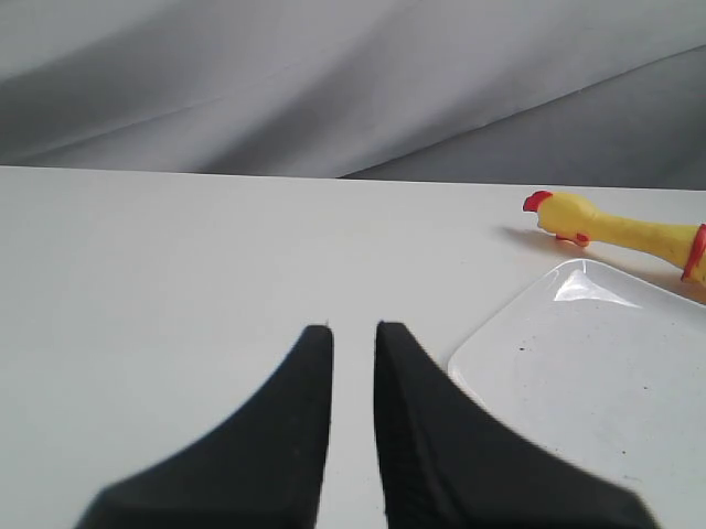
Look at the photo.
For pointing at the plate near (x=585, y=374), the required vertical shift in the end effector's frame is down.
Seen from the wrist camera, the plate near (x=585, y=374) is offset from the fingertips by 6.4 inches to the right.
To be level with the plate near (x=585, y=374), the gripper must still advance 8.9 inches.
